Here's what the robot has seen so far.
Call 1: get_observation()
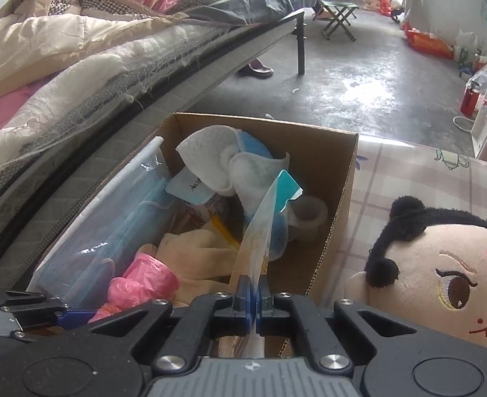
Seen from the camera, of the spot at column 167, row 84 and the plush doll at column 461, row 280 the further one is the spot at column 167, row 84.
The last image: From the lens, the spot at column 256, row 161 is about 0.273 m away.
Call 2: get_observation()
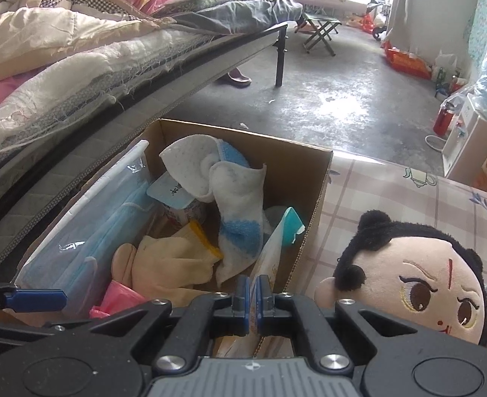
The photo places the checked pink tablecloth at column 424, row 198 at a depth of 0.354 m.
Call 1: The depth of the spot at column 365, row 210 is 0.310 m.
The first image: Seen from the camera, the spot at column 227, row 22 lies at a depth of 0.711 m.
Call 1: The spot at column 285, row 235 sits 0.269 m from the camera.
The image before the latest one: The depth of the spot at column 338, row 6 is 1.669 m.
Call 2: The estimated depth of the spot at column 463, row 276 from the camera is 0.163 m.
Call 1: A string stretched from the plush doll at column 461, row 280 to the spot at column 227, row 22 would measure 0.831 m.
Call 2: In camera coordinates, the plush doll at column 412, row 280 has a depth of 0.169 m.
